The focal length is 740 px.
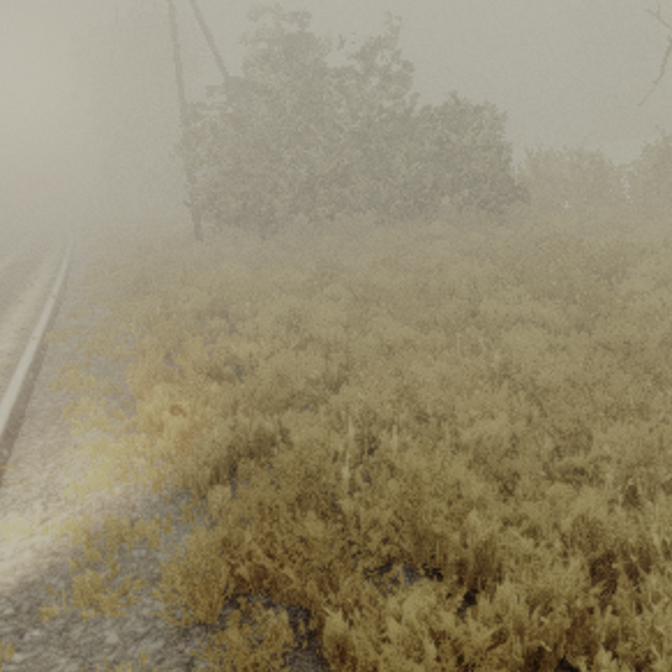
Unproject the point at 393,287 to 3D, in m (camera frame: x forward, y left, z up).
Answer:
(12.70, -0.92, 0.88)

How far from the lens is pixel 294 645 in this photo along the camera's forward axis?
14.9 ft

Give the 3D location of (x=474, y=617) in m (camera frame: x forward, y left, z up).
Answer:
(4.19, -0.68, -1.43)

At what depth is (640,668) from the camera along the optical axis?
418 cm

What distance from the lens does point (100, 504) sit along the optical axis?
21.8 feet

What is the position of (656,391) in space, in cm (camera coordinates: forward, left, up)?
(714, -281, -43)

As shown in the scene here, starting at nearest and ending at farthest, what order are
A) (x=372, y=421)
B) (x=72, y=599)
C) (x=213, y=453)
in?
(x=72, y=599) < (x=213, y=453) < (x=372, y=421)

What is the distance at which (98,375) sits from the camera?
35.1 feet

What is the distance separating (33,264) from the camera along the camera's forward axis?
88.5ft

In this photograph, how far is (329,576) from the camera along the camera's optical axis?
4572mm

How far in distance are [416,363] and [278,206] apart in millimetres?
15231

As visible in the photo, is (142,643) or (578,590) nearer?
(578,590)

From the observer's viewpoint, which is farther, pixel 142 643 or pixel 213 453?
pixel 213 453

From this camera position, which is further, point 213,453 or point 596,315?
point 596,315

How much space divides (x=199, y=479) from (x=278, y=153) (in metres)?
15.7

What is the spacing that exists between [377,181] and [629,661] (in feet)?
59.6

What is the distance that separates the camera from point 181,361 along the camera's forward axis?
907 centimetres

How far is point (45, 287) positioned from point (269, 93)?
342 inches

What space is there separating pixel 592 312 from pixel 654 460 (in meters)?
4.07

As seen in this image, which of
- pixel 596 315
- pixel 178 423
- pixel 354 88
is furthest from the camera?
pixel 354 88

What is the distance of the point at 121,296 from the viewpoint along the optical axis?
17.4m

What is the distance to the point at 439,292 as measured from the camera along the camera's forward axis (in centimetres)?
1129
